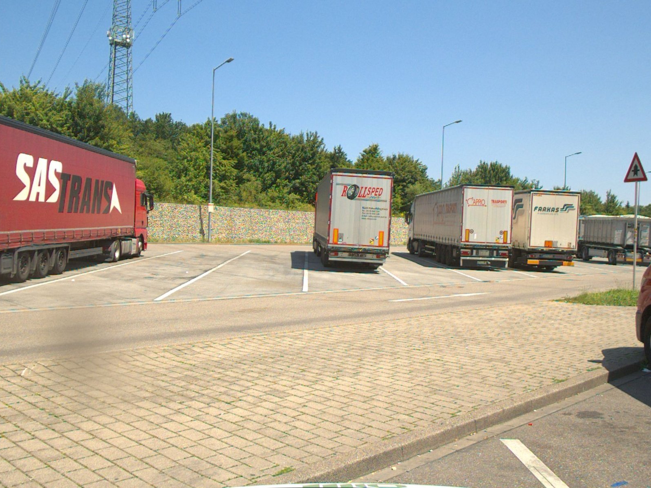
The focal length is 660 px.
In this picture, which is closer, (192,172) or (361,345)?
(361,345)

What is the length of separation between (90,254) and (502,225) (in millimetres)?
19336

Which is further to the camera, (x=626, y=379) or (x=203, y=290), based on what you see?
(x=203, y=290)

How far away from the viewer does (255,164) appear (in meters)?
56.1

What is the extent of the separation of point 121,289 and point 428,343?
10.6 m

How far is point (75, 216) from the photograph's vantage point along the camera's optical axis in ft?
68.9

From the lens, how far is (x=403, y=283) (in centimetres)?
2307

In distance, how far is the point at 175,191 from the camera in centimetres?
4975

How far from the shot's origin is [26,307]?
13464mm

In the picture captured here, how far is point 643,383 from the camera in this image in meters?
7.36

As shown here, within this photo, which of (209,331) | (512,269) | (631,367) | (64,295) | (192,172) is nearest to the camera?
(631,367)

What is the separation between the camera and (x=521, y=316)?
12.1 metres

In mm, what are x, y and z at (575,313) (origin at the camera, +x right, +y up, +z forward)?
(4911, -1299, 12987)

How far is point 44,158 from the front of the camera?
18.4 meters

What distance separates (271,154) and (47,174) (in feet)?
129

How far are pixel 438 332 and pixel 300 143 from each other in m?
51.6

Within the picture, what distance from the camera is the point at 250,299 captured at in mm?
16236

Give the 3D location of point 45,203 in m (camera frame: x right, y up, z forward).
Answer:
(-7.92, 1.08, 18.50)

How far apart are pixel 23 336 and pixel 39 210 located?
9596mm

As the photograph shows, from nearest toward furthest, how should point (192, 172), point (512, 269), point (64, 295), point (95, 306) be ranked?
point (95, 306) < point (64, 295) < point (512, 269) < point (192, 172)

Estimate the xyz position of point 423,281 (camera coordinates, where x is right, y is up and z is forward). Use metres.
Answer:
(3.59, -1.31, 24.08)

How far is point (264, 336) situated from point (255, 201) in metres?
47.4

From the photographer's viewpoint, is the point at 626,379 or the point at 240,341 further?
the point at 240,341
